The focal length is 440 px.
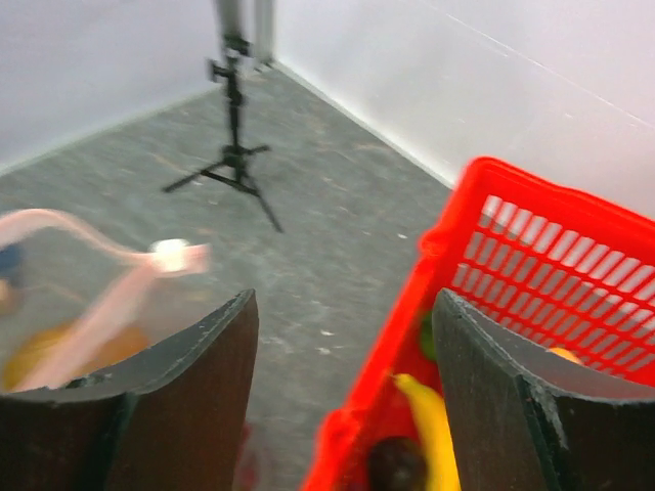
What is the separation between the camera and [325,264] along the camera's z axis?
61.9cm

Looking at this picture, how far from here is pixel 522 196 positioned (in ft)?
1.373

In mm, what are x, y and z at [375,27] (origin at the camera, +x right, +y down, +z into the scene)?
(80, -365, 734)

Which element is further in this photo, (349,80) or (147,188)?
(349,80)

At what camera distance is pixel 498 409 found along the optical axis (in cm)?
8.1

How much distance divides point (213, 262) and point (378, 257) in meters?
0.229

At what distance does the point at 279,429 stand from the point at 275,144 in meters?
0.470

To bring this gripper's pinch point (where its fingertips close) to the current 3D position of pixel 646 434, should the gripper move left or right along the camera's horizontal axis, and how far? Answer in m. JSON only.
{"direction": "right", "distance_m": 0.028}

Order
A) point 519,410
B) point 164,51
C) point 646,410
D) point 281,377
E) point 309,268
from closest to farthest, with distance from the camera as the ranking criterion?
point 646,410
point 519,410
point 281,377
point 309,268
point 164,51

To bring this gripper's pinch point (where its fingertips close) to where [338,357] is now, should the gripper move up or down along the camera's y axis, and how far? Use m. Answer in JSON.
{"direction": "down", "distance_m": 0.119}

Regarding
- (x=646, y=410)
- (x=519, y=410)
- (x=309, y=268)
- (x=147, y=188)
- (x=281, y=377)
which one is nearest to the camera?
(x=646, y=410)

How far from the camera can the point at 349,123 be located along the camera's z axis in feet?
2.714

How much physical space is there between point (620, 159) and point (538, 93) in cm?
13.9

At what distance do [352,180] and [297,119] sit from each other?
0.584ft

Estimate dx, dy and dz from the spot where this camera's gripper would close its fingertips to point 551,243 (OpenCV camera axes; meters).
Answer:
(0.218, -0.019, 0.281)

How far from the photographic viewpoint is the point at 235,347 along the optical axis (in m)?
0.118

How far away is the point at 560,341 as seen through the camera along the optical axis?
1.667ft

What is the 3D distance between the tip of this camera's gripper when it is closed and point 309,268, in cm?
46.5

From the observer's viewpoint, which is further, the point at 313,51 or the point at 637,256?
the point at 313,51

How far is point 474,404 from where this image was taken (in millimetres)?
97

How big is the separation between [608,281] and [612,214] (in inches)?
4.61

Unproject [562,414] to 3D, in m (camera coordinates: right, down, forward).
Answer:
(0.031, 0.023, 0.057)

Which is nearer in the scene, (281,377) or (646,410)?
(646,410)

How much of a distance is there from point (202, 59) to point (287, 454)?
0.738 metres

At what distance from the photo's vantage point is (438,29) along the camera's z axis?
0.656 metres

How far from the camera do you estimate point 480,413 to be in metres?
0.093

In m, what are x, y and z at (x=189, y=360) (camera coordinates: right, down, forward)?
(-0.027, 0.023, 0.088)
